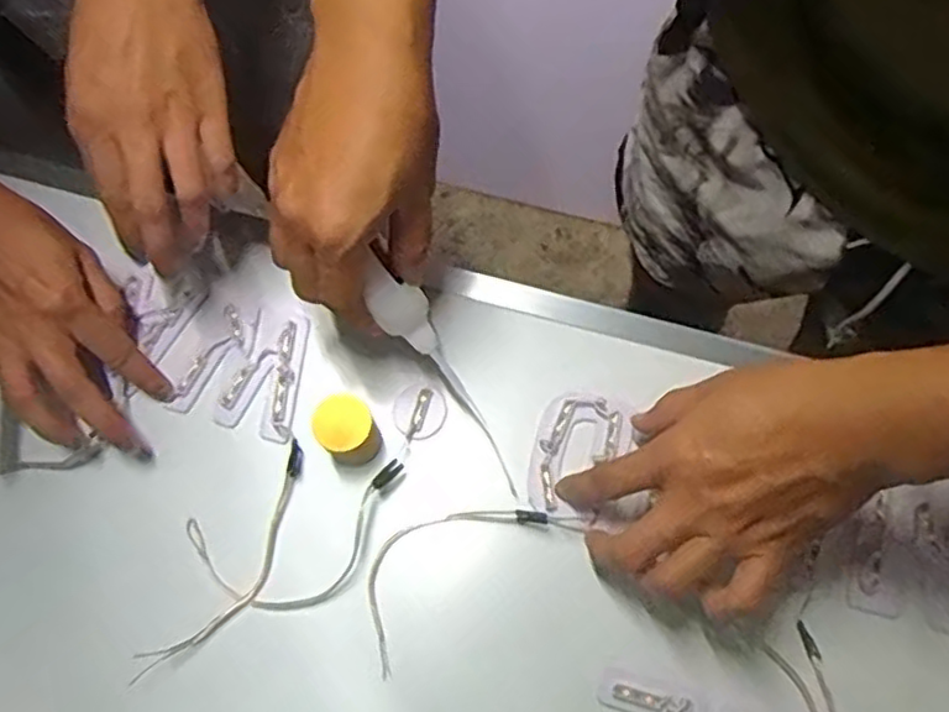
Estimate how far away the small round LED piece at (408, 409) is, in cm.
47.9
